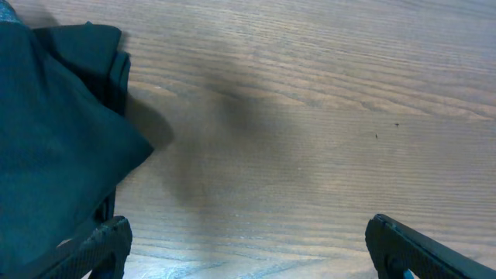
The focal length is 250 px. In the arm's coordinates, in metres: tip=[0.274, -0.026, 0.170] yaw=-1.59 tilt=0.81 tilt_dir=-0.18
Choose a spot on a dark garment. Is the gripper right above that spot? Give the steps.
Dark garment: at (73, 147)
Where the gripper would land: (219, 228)
Offset right in the image ≈ -0.115 m
Offset up in the image ≈ 0.055 m
Image right, in the arm's axes = (cos(yaw), sin(yaw)) = (cos(-1.59), sin(-1.59)) = (-0.019, -1.000)
Image up, in the arm's axes = (-sin(yaw), cos(yaw)) = (1.000, -0.019)
Move = offset right * image right + offset up * image up = -0.115 * (-0.019, -1.000) + 0.055 * (1.000, -0.019) = (0.057, 0.114) m
Target = tip + move = (0.274, -0.026) + (0.057, 0.114) = (0.331, 0.088) m
Distance to move = sqrt(0.057^2 + 0.114^2) = 0.127 m
Lined up (within 0.02 m)? 0.127 >= 0.02, so no
